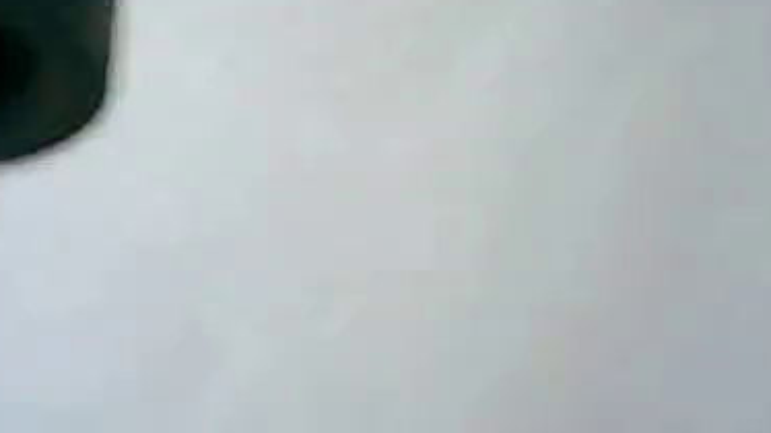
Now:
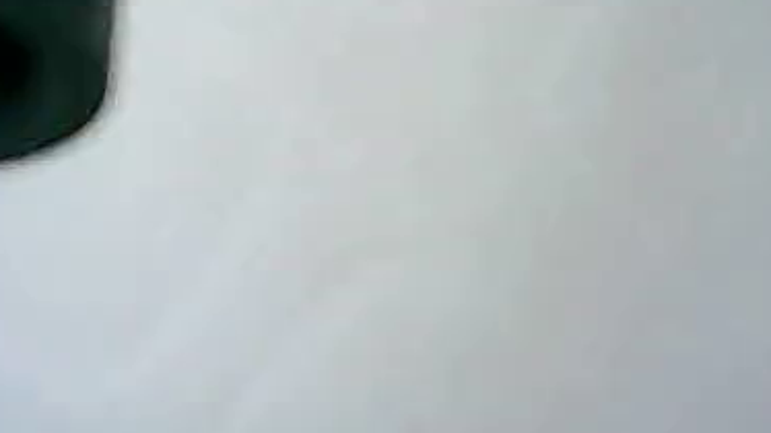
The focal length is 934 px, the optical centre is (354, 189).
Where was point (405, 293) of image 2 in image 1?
[438, 240]
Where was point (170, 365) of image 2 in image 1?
[165, 317]
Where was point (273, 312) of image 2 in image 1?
[283, 259]
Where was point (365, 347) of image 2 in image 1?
[391, 300]
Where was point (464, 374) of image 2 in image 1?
[505, 331]
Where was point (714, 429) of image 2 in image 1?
out of view
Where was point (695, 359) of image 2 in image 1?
out of view
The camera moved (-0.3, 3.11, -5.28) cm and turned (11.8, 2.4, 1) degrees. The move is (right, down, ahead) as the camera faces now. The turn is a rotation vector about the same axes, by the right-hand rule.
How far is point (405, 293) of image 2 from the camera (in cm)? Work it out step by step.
Match in image 1: (438, 240)
Lens distortion: small
Corrected for the turn = (438, 240) rotated by (-11.8, -2.4, -1) degrees = (403, 436)
Shift in y = 436 − 293 = 143 px
Pixels from centre = 436 − 189 = 247 px
Depth = (focal length × move down − pixels from centre × move ahead) / shift = (934 × 3.11 − 247 × (-5.28)) / 143 = (2904.74 − (-1304.16)) / 143 = 4208.9 / 143 = 29.4 cm
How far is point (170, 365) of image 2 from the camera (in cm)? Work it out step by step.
Match in image 1: (165, 317)
Lens distortion: small
Corrected for the turn = (165, 317) rotated by (-11.8, -2.4, -1) degrees = (117, 528)
Shift in y = 528 − 365 = 163 px
Pixels from centre = 528 − 189 = 339 px
Depth = (focal length × move down − pixels from centre × move ahead) / shift = (934 × 3.11 − 339 × (-5.28)) / 163 = (2904.74 − (-1789.92)) / 163 = 4694.66 / 163 = 28.8 cm
